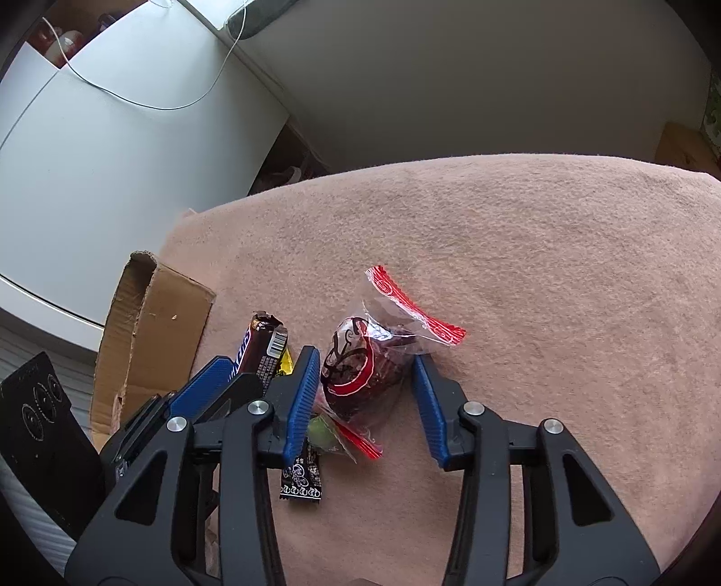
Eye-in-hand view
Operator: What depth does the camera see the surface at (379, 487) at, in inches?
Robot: ~4.3 inches.
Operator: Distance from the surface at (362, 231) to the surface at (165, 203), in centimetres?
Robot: ~41.7 centimetres.
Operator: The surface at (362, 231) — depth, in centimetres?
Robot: ~17.0 centimetres.
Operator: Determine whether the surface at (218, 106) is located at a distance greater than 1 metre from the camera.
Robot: No.
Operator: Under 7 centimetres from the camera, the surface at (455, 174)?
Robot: No.
